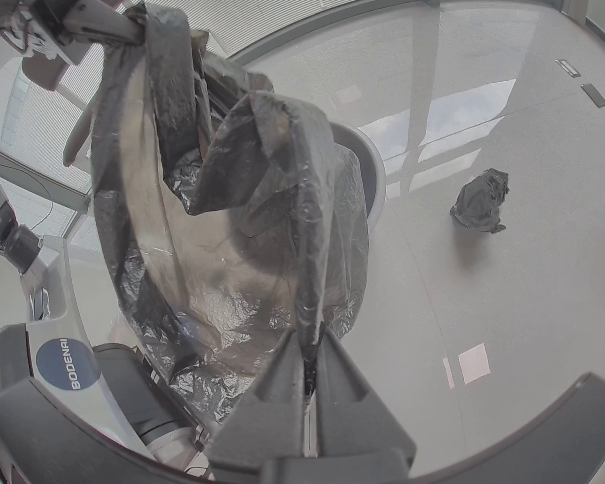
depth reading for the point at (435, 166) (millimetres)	402
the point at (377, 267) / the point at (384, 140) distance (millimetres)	327
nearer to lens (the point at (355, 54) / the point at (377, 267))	point at (377, 267)
